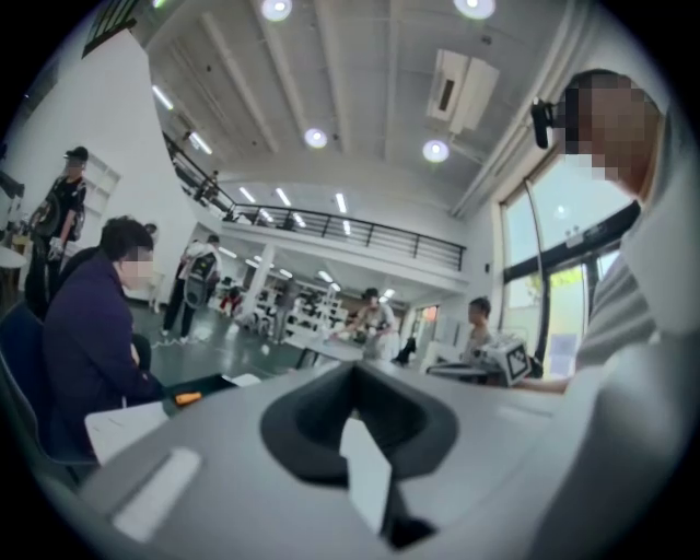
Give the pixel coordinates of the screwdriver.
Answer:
(187, 398)

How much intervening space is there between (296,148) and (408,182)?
4.304m

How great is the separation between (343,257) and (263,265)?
2223 millimetres

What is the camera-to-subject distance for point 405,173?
4574mm

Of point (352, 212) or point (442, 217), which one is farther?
point (352, 212)

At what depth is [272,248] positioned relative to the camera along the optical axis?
4295 mm

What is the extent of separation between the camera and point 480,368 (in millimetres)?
235

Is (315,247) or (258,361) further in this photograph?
(315,247)

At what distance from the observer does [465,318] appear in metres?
3.278

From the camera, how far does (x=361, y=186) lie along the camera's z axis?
4.716m

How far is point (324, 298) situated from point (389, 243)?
7.440ft

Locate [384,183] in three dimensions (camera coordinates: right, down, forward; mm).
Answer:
(1018, -2963, 4629)

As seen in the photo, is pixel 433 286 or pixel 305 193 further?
pixel 305 193

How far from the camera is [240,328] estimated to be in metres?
3.436

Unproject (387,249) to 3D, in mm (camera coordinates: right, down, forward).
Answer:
(962, -768, 4280)

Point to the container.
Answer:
(208,387)

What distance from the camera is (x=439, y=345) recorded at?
3.267m

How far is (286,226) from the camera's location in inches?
185.82

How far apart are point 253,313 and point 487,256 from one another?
18.252 ft
